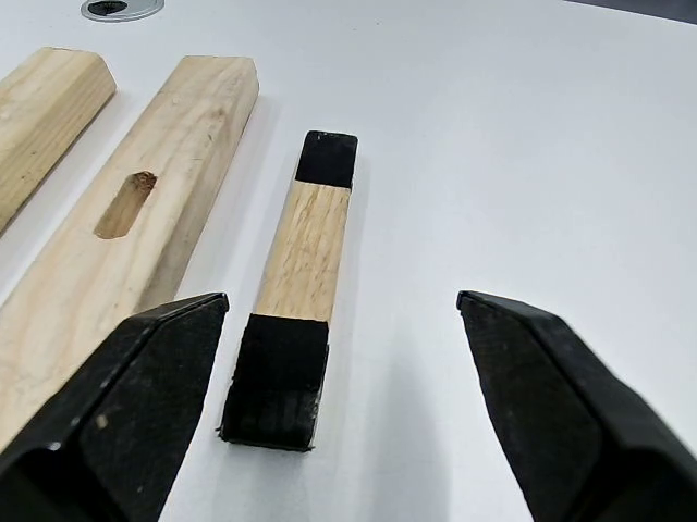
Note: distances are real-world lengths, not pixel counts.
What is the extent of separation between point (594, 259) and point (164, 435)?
0.170 metres

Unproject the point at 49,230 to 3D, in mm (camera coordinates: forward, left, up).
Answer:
(135, 121, 21)

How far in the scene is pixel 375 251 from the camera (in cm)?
13.9

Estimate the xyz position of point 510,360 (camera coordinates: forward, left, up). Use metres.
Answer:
(0.072, -0.036, -0.017)

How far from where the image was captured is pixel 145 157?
0.129 metres

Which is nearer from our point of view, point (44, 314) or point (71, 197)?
point (44, 314)

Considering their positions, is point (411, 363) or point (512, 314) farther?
point (411, 363)

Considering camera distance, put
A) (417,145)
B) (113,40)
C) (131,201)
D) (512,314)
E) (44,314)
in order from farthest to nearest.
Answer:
(113,40) → (417,145) → (131,201) → (44,314) → (512,314)

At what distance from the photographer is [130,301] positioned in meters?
0.098

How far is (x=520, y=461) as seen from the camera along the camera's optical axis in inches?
2.69

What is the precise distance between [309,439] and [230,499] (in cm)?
2.8

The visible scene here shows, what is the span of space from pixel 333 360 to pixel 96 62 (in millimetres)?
194

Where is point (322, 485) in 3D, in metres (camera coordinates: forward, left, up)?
(0.096, 0.007, -0.059)

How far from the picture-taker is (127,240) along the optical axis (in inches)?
4.28

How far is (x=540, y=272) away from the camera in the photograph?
140 mm

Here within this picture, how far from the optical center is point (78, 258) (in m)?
0.104

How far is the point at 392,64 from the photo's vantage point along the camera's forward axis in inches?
8.73

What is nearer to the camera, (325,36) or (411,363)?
(411,363)

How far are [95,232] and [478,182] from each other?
16.3cm

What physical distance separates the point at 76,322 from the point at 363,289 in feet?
0.298

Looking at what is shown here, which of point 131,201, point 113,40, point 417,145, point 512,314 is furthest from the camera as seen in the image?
point 113,40

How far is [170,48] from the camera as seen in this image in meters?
0.218

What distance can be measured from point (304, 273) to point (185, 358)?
0.161 ft
